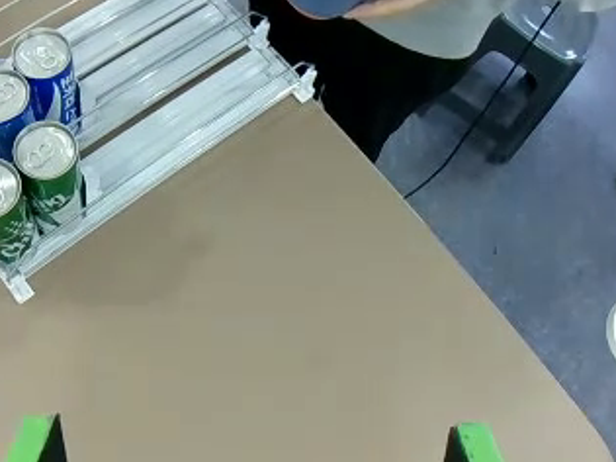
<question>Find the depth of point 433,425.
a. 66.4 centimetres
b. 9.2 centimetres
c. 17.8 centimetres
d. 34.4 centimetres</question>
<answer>a. 66.4 centimetres</answer>
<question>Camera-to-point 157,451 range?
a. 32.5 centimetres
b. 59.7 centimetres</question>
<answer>b. 59.7 centimetres</answer>
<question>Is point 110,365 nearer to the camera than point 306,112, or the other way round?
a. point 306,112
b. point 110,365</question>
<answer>b. point 110,365</answer>
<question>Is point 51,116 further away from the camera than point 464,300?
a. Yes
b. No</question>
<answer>b. No</answer>
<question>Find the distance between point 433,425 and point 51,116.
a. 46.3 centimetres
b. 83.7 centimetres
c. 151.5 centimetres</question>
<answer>a. 46.3 centimetres</answer>
